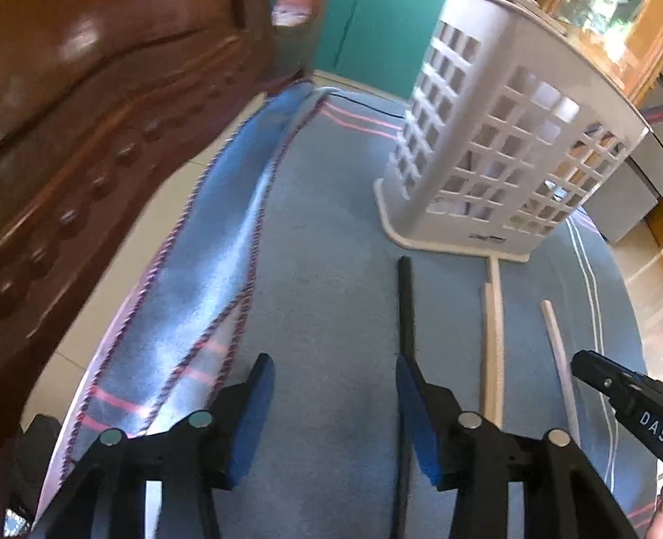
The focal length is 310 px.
Input: Can you tell me whether the spot at column 304, row 292 or the spot at column 591, row 275 is closer to the camera?
Output: the spot at column 304, row 292
Input: What depth does the camera see the spot at column 560, row 89 at, in centimetres?
Output: 10 cm
Input: How far does the spot at column 277, row 73 lie from the point of view of this shot, in centimetres?
Output: 15 cm
Input: What's the distance to the spot at column 140, row 161 from the camera position, in centimetres?
Output: 8 cm
Input: How long would a straight line from the spot at column 560, row 89 to the spot at column 234, row 166 be, in centimetres?
Output: 17 cm
Input: Depth reading at the spot at column 234, row 166, in centimetres?
Output: 16 cm
